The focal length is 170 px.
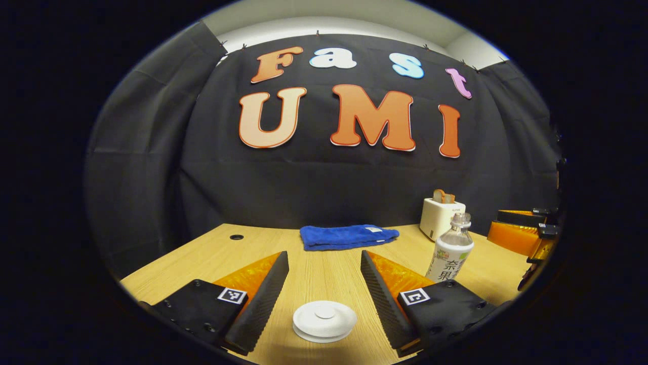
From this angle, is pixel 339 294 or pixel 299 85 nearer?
pixel 339 294

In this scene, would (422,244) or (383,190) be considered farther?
(383,190)

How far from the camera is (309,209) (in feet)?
2.043

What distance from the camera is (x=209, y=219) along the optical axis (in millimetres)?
636

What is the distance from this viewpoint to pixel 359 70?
55.0cm

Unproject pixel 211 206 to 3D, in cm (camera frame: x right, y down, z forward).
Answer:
(-53.3, 11.1, 62.3)

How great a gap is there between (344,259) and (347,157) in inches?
15.61

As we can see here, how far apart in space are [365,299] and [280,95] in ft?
2.672

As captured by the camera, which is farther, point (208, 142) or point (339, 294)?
point (208, 142)

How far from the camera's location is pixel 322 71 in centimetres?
55.8

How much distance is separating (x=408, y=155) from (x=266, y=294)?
2.215ft

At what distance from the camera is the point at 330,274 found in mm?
349

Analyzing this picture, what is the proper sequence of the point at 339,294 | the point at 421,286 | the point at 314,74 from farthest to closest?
1. the point at 314,74
2. the point at 339,294
3. the point at 421,286

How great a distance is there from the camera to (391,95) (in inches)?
21.71

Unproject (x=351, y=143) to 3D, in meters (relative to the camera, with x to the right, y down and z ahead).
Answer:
(0.099, -0.176, 0.581)

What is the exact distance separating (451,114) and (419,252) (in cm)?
70.8

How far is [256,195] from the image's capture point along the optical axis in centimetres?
61.5

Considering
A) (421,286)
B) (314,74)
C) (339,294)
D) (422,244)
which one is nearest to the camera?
(421,286)

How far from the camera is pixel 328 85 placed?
563 mm

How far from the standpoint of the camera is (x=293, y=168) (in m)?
0.598

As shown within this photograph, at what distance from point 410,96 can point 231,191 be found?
933 millimetres

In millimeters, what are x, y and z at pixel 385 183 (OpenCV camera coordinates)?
(238, -9, 606)

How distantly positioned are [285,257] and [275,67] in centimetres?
87.5
